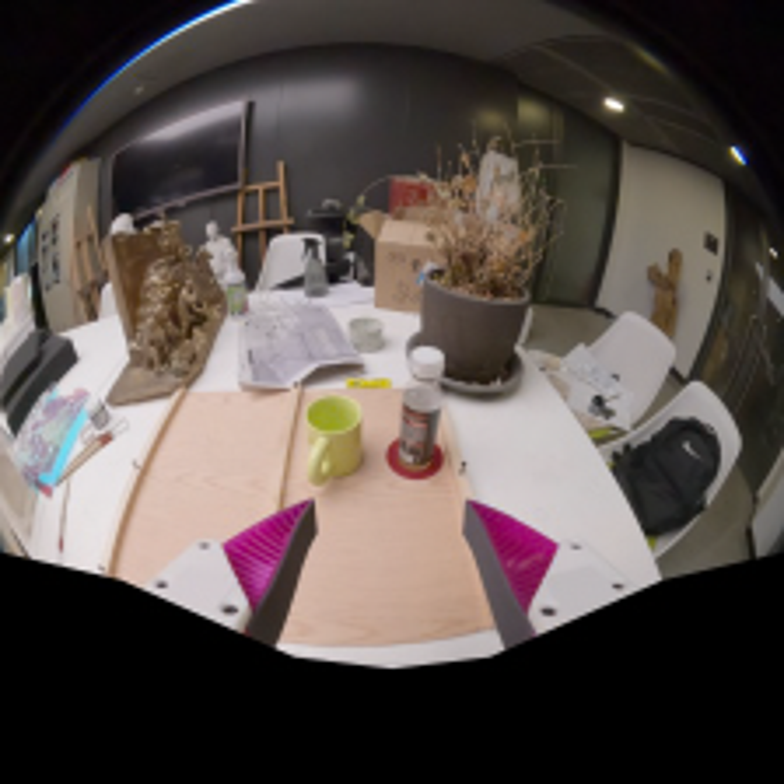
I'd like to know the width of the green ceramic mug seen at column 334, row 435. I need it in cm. 7 centimeters
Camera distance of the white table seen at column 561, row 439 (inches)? 21 inches
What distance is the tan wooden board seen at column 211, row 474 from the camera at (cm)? 41 centimeters
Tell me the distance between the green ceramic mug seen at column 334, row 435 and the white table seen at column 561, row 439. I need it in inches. 17 inches
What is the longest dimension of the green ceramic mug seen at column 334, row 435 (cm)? 12 centimeters
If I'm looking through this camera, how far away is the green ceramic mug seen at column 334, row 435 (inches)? 15 inches
